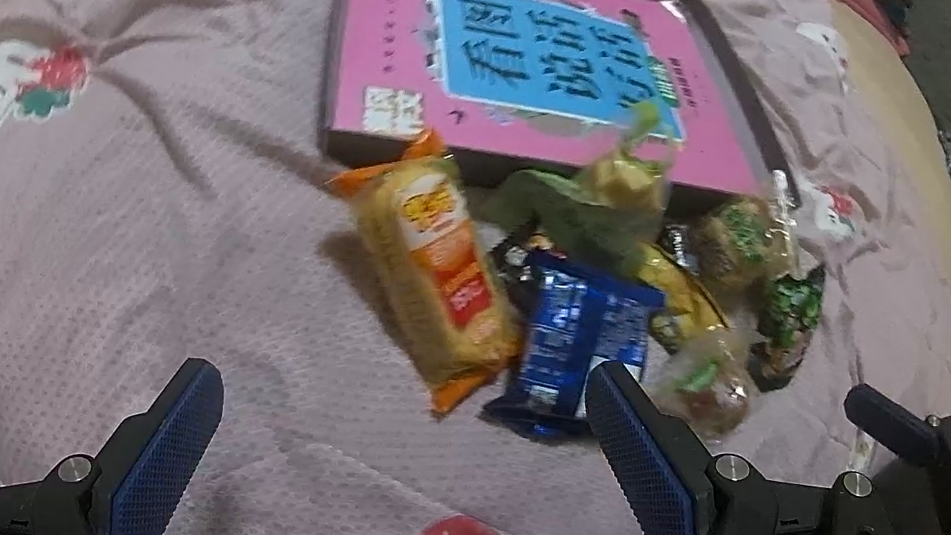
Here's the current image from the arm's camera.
Operator: If you reflected this image in a mirror held along its side edge, would the reflection show the blue packet @ 578,337 to the left or right of the orange cracker pack?
Robot: left
Operator: If the orange cracker pack stays put and the blue packet @ 578,337 is nudged sideways toward it, is the blue packet @ 578,337 nudged left or right?
Robot: left
Operator: Which way should the gripper drift, right or left, to steer clear of the green-black packet @ 789,314?
Robot: left
Operator: If the green-black packet @ 789,314 were nudged away from the picture's centre line, which way would it travel, left or right?
Robot: right
